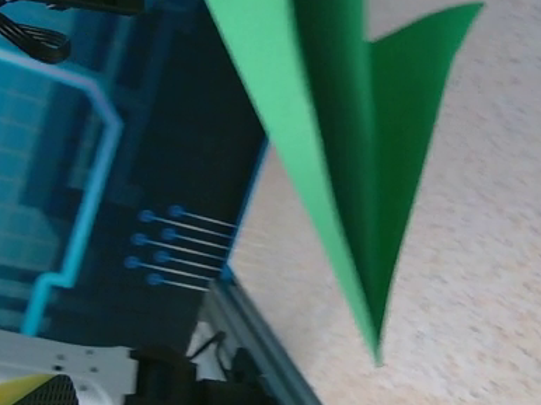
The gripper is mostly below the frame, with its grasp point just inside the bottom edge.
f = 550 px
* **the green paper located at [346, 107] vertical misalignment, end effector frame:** up by 4 cm
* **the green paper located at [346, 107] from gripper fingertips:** 6 cm
